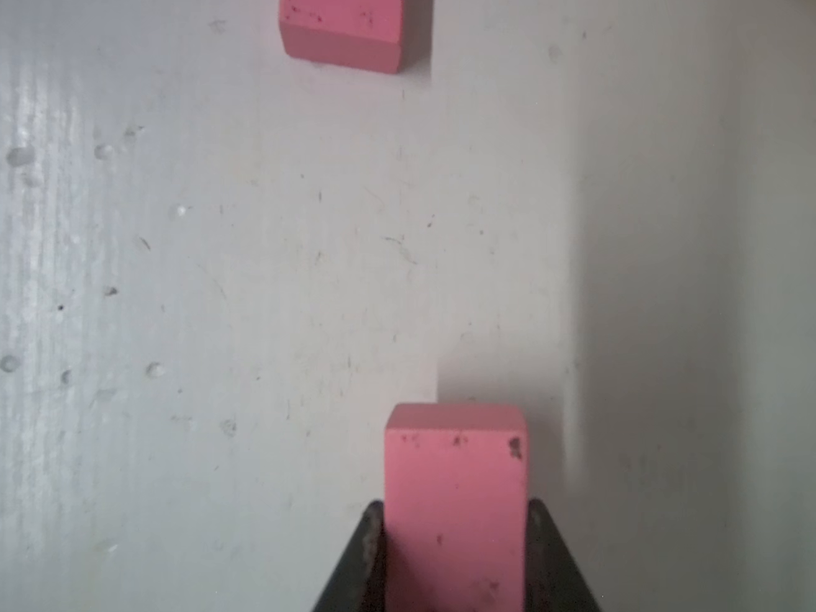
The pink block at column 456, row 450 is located 0.02 m from the end effector's fingertips.
